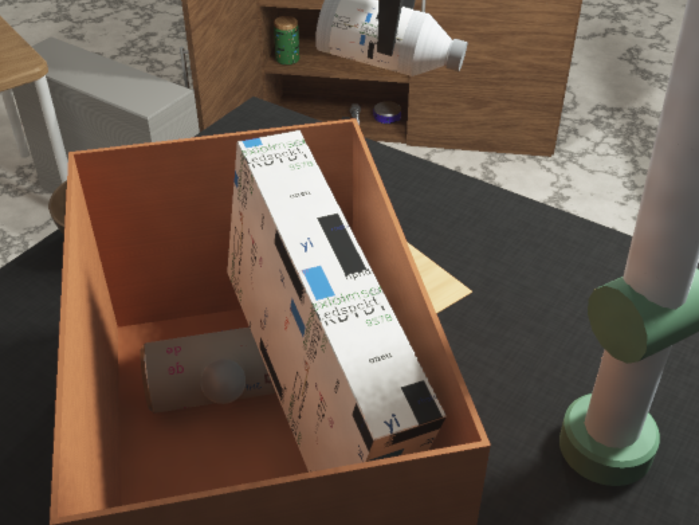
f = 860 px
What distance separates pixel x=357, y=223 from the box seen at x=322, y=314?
25.6 centimetres

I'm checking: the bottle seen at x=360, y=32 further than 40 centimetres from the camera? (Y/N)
Y

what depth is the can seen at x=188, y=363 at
78.3 centimetres

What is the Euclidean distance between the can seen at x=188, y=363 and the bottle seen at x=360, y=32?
36.1 centimetres

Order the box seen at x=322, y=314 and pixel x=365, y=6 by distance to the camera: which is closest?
the box seen at x=322, y=314

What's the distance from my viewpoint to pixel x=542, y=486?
76.1 centimetres

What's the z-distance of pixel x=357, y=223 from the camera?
85.2 centimetres

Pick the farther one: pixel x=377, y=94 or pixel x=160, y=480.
pixel x=377, y=94

